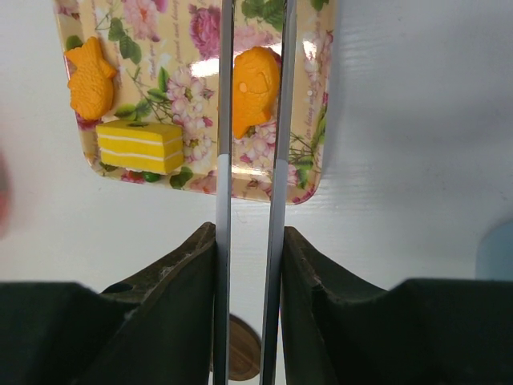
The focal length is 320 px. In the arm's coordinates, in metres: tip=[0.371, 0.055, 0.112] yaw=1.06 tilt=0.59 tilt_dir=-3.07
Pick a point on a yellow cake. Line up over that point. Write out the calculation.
Yellow cake: at (141, 146)
Where the gripper would land: (295, 168)
Error right in the image ≈ -0.115 m
Error up in the image ≈ 0.013 m
Image right, in the arm's axes = (cos(yaw), sin(yaw)) = (cos(1.06), sin(1.06)) = (0.489, 0.872)
Image up, in the arm's axes = (-sin(yaw), cos(yaw)) = (-0.872, 0.489)
Move = error right × image right + error up × image up = -0.115 × (0.489, 0.872) + 0.013 × (-0.872, 0.489) = (-0.068, -0.094) m
Goal = tip + move = (0.371, 0.055) + (-0.068, -0.094) = (0.303, -0.039) m
Distance to move = √((-0.068)² + (-0.094)²) = 0.116 m
Lined up before moving (within 0.02 m)? 0.116 ≥ 0.02, so no
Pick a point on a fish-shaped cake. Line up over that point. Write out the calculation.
Fish-shaped cake: at (91, 86)
Where the gripper would land: (295, 168)
Error right in the image ≈ -0.164 m
Error up in the image ≈ 0.056 m
Image right, in the arm's axes = (cos(yaw), sin(yaw)) = (cos(1.06), sin(1.06)) = (0.489, 0.872)
Image up, in the arm's axes = (-sin(yaw), cos(yaw)) = (-0.872, 0.489)
Move = error right × image right + error up × image up = -0.164 × (0.489, 0.872) + 0.056 × (-0.872, 0.489) = (-0.129, -0.116) m
Goal = tip + move = (0.371, 0.055) + (-0.129, -0.116) = (0.242, -0.061) m
Distance to move = √((-0.129)² + (-0.116)²) = 0.173 m
Lined up before moving (within 0.02 m)? 0.173 ≥ 0.02, so no
